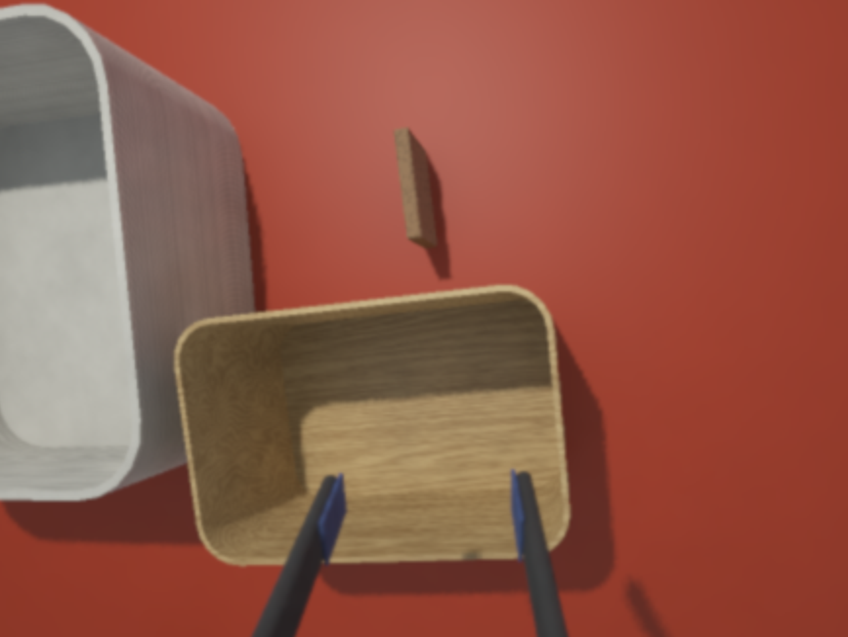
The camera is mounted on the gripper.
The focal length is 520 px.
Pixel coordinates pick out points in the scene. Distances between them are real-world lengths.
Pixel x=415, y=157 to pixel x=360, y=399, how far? Approximately 13.5 cm
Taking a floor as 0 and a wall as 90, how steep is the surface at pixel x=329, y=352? Approximately 0 degrees
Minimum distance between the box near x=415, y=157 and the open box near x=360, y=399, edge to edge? Approximately 3.1 cm
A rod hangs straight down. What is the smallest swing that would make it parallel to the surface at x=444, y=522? Approximately 0 degrees
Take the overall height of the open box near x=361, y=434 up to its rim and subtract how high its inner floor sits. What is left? Approximately 8.4 cm
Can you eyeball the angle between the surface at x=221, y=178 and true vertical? Approximately 0 degrees
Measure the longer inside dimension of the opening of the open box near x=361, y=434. Approximately 15.7 cm
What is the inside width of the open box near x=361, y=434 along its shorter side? Approximately 10.3 cm
